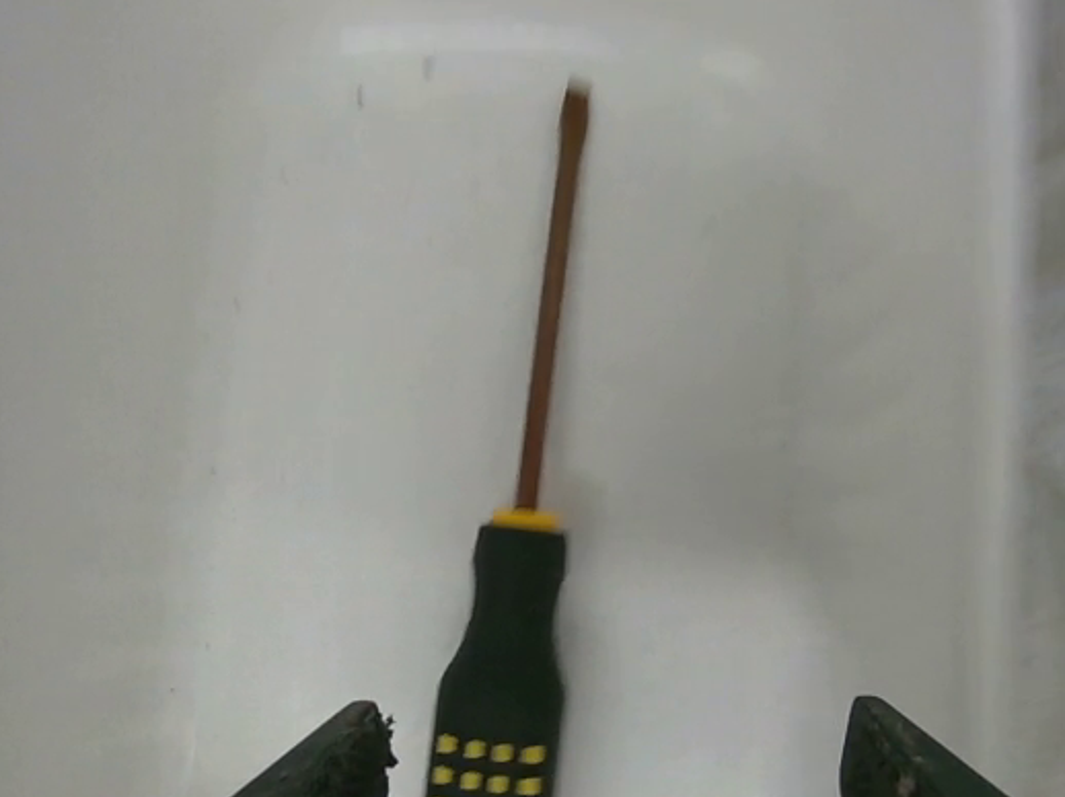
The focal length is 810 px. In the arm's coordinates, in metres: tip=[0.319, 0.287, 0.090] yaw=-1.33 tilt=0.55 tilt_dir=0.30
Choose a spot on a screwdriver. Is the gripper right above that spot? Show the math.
Screwdriver: pixel (515, 615)
Spot straight below the gripper: (627, 646)
Offset right in the picture: about -0.022 m
Offset up in the picture: about 0.008 m
Picture right, in the arm's axes = (cos(yaw), sin(yaw)) = (cos(-1.33), sin(-1.33)) = (0.238, -0.971)
Picture up, in the arm's axes = (-sin(yaw), cos(yaw)) = (0.971, 0.238)
Move = offset right * picture right + offset up * picture up = -0.022 * (0.238, -0.971) + 0.008 * (0.971, 0.238) = (0.003, 0.023) m
Target = tip + move = (0.319, 0.287) + (0.003, 0.023) = (0.322, 0.310) m
Distance to move = sqrt(0.003^2 + 0.023^2) = 0.023 m
Lined up (within 0.02 m)? 0.023 >= 0.02, so no
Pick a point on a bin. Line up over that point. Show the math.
Bin: pixel (181, 368)
Spot straight below the gripper: (627, 646)
Offset right in the picture: about -0.103 m
Offset up in the picture: about 0.062 m
Picture right, in the arm's axes = (cos(yaw), sin(yaw)) = (cos(-1.33), sin(-1.33)) = (0.238, -0.971)
Picture up, in the arm's axes = (-sin(yaw), cos(yaw)) = (0.971, 0.238)
Move = offset right * picture right + offset up * picture up = -0.103 * (0.238, -0.971) + 0.062 * (0.971, 0.238) = (0.036, 0.115) m
Target = tip + move = (0.319, 0.287) + (0.036, 0.115) = (0.355, 0.402) m
Distance to move = sqrt(0.036^2 + 0.115^2) = 0.121 m
Already lined up (within 0.02 m)? 0.121 >= 0.02, so no
